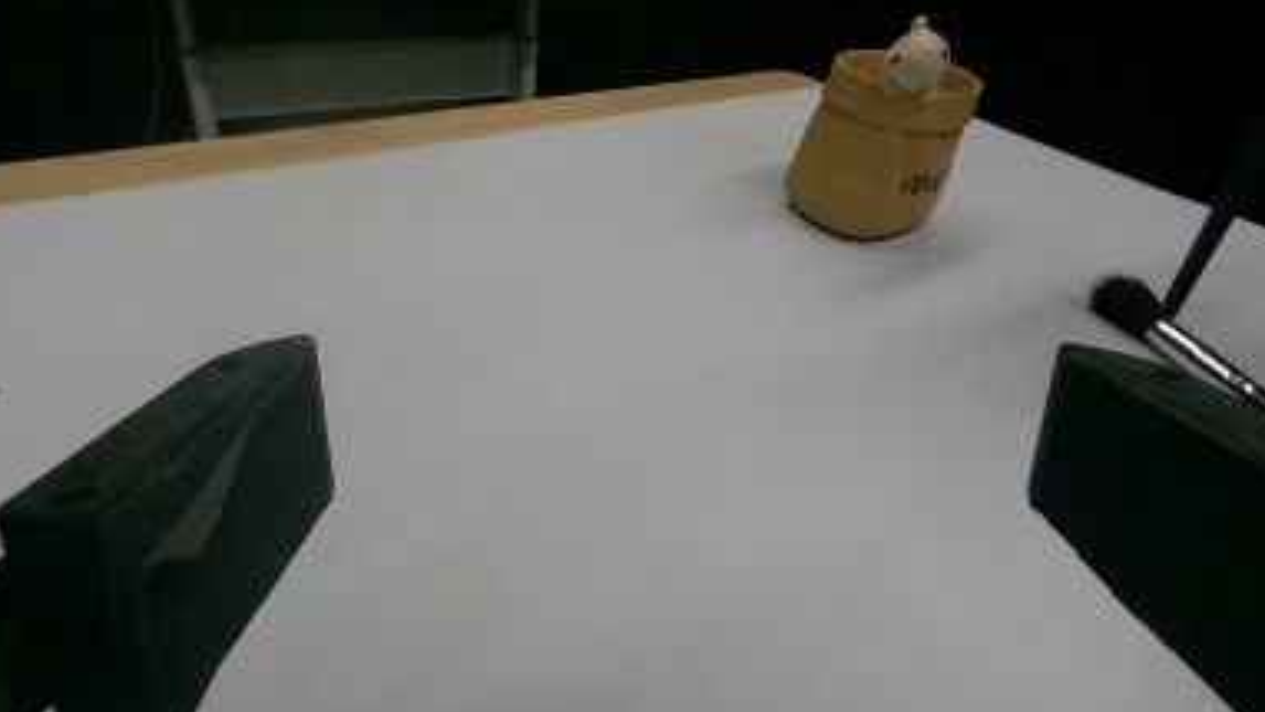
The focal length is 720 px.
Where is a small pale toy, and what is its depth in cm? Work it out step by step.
Location: (918, 54)
Opposite edges: (896, 47), (939, 82)
Apparent span = sqrt((939 - 896)^2 + (82 - 47)^2) = 55 px
Real span ≈ 2.5 cm
Depth = focal length * real span / apparent span = 720 * 2.5 / 55 = 32.7 cm
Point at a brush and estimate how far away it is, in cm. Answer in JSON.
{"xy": [1124, 303], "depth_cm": 32.4}
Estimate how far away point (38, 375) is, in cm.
23.2
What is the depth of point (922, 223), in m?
0.382
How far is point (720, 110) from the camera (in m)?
0.525
